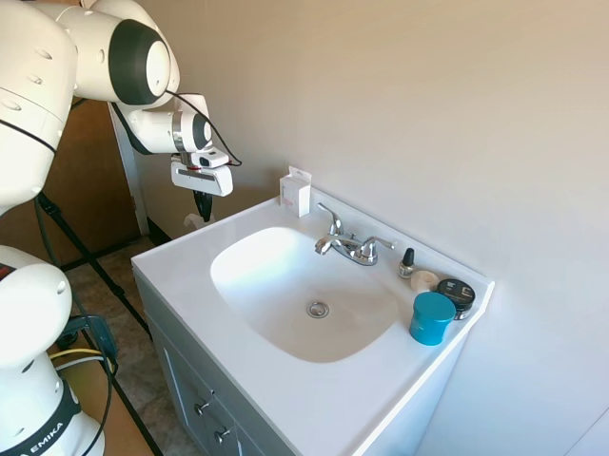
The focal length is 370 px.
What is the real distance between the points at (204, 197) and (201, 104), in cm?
24.7
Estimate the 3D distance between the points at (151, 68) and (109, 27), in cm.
6.1
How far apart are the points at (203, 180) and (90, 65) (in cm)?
55.5
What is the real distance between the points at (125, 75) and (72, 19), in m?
0.084
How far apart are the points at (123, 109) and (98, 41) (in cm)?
29.3
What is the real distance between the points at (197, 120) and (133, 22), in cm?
39.7
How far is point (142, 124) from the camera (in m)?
0.818
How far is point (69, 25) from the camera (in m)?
0.433
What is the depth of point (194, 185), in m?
1.019
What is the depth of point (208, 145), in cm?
96.4
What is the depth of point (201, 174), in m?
0.991
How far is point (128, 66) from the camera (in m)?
0.441
